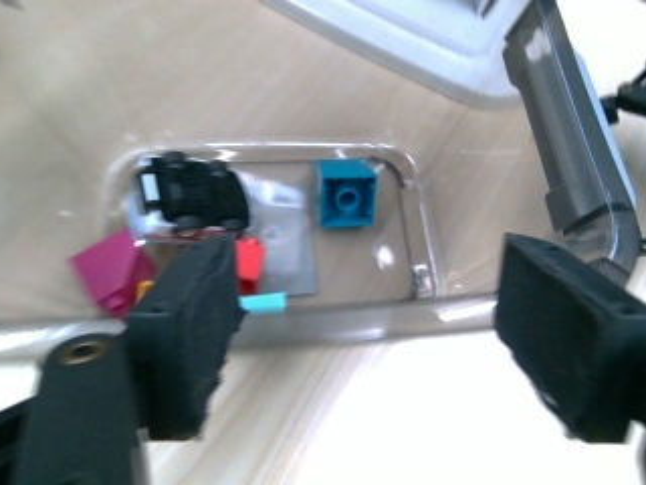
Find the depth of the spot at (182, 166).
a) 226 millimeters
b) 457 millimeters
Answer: a)
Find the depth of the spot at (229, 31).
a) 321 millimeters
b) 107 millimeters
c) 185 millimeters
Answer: a)
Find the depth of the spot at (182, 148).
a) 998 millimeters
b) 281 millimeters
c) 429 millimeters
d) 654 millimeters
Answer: b)
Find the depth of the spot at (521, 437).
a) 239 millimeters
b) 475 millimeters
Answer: a)
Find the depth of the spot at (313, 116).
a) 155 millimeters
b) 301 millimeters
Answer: b)
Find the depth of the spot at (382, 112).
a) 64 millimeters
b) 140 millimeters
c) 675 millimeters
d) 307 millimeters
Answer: d)
